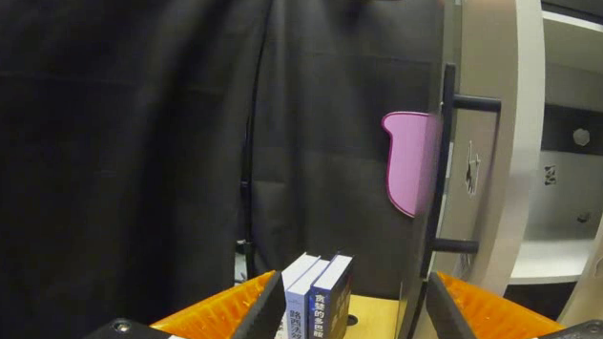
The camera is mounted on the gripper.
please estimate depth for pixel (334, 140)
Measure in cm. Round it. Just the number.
73
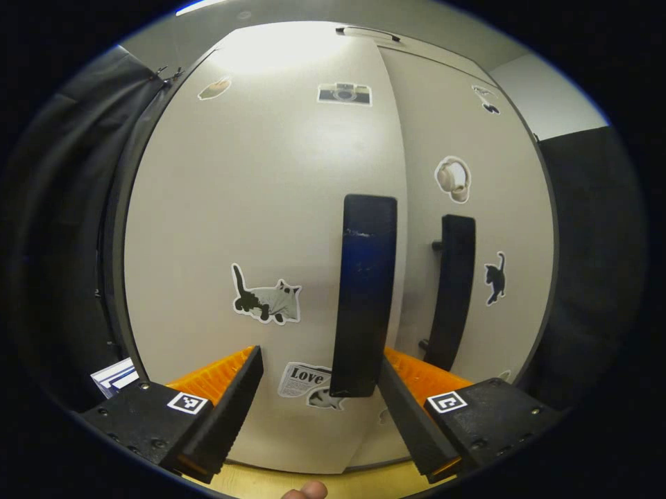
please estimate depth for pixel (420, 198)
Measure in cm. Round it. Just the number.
16
